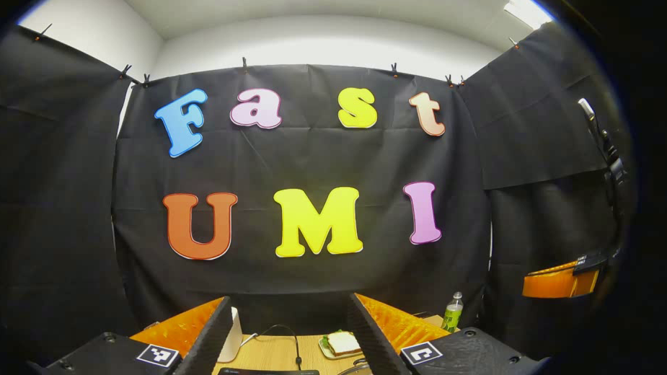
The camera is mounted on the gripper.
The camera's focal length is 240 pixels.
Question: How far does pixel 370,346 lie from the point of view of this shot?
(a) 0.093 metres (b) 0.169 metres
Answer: a

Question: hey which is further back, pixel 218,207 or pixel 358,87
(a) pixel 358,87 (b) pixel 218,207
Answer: a

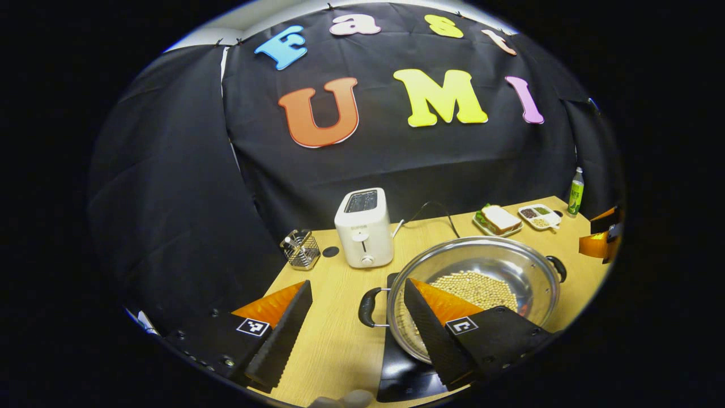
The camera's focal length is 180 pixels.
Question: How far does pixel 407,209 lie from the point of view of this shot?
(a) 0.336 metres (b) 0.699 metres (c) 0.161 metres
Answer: b

